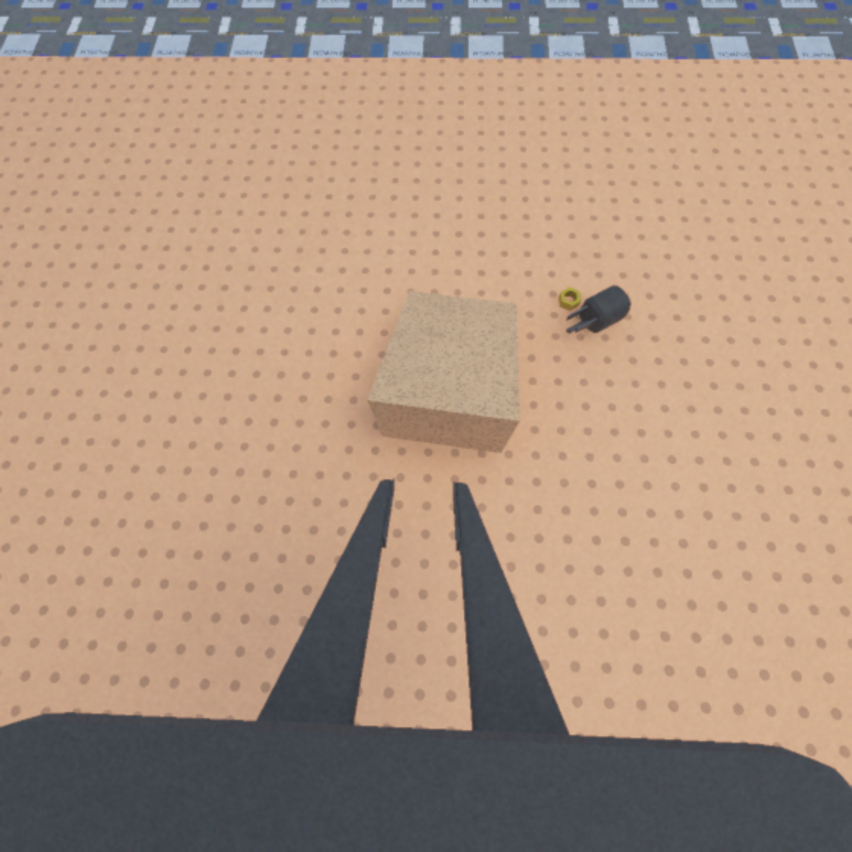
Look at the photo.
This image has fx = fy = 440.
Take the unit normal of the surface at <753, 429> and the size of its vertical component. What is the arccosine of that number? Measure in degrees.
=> 0
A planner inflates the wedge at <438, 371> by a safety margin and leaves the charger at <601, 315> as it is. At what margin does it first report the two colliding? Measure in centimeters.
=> 3.8
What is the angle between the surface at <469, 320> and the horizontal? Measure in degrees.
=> 30
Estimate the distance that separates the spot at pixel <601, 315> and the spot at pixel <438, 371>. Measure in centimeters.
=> 14.4
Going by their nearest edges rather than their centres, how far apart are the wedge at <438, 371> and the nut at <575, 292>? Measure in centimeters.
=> 3.6
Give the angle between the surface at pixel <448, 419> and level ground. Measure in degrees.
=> 89
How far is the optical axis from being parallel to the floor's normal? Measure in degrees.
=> 18
